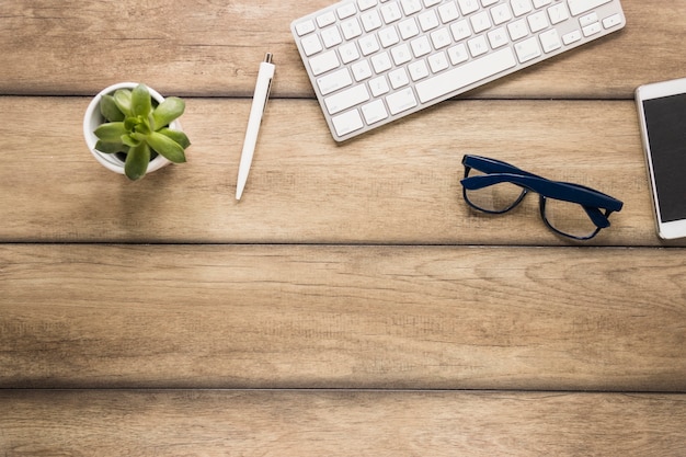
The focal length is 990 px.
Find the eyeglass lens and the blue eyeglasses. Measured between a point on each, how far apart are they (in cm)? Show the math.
Eyeglass lens: at (494, 195), depth ≈ 89.8 cm
Blue eyeglasses: at (552, 194), depth ≈ 86.7 cm
Gap in the image plane ≈ 4.6 cm
Depth gap = 89.8 − 86.7 = 3.1 cm
Straight-line distance = √(gap in the image plane² + depth gap²) = √(4.6² + 3.1²) = 5.5 cm
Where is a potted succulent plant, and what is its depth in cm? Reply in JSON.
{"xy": [135, 129], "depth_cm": 79.1}
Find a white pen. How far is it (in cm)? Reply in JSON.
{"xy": [254, 121], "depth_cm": 87.5}
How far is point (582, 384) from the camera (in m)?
0.889
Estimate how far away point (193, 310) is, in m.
0.883
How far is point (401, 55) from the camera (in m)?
0.885
